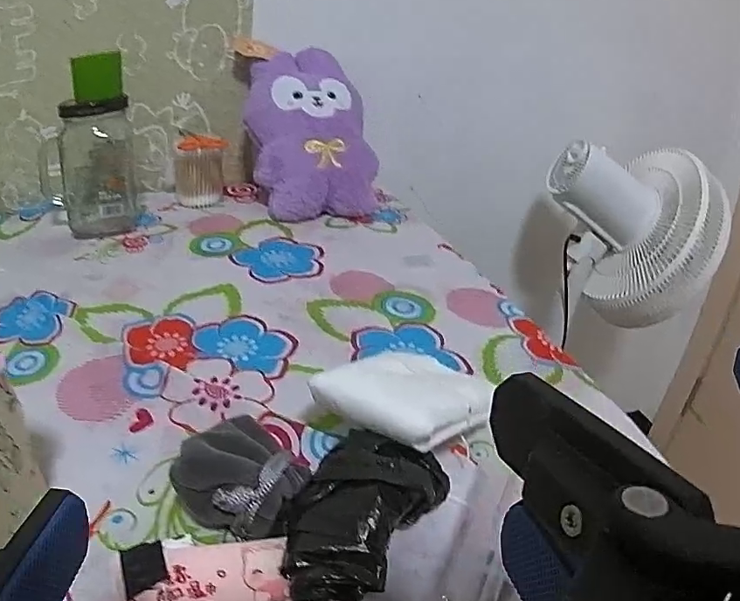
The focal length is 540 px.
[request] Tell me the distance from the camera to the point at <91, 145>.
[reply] Approx. 451 mm
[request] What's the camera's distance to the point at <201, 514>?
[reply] Approx. 211 mm
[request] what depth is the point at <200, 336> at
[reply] Approx. 361 mm
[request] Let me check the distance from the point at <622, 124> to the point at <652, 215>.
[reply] Approx. 260 mm
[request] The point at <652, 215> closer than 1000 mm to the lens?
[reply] Yes
